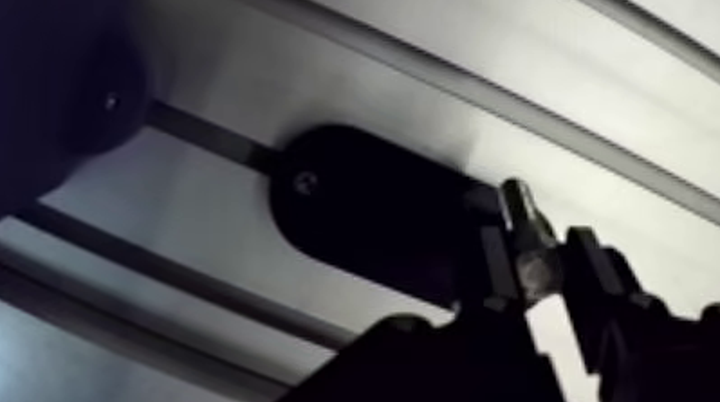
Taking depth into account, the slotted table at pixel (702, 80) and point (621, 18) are 1.6 inches apart.
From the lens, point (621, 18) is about 9.3 inches away.
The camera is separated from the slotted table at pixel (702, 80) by 9.3 inches.
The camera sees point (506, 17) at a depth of 9.0 inches.
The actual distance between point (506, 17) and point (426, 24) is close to 1.1 inches.
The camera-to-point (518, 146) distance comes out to 9.3 inches.
